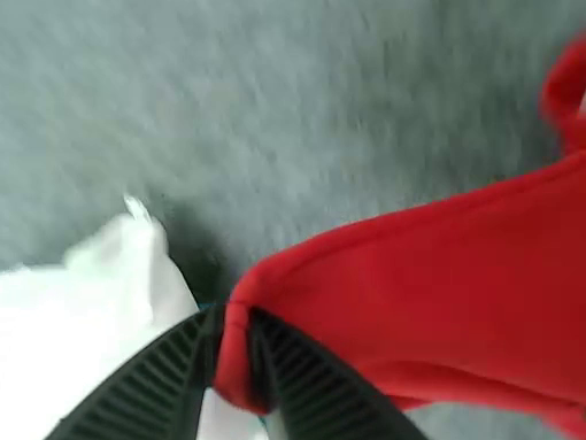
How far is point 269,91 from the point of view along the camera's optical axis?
23.2 cm

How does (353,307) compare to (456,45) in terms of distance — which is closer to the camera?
(353,307)

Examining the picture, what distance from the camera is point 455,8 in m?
0.216

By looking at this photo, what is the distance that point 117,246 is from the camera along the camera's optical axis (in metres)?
0.231

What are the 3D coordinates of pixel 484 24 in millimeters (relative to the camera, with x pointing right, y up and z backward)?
(75, 77, -214)

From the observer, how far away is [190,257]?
0.244m

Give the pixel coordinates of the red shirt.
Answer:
(450, 287)

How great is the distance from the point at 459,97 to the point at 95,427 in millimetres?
186

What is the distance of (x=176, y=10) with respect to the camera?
238 millimetres

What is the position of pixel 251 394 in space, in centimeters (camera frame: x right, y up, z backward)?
(-1.0, -4.1, -12.1)

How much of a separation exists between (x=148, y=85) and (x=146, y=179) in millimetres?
44

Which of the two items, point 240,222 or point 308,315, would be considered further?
point 240,222

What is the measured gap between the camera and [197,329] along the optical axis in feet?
0.398

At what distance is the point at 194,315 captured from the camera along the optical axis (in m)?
0.126

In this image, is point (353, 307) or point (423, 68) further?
point (423, 68)

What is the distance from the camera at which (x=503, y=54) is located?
8.42 inches

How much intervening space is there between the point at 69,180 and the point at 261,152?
0.329 feet

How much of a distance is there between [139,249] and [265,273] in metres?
0.094
